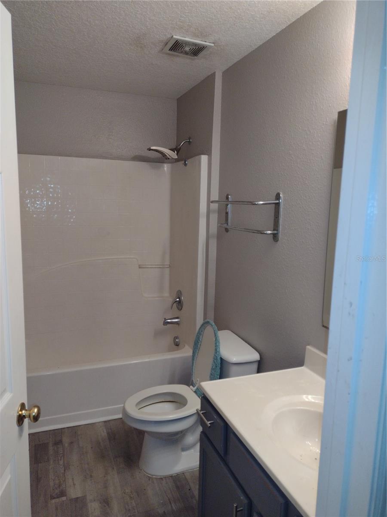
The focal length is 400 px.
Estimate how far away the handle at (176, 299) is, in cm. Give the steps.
Edge pixels: (180, 290), (176, 308)
True span ≈ 15.6 cm
Span in pixels = √((180 - 176)² + (308 - 290)²) = 18 px
Distance = focal length × true span / span in pixels = 400 × 15.6 / 18 = 346.7 cm
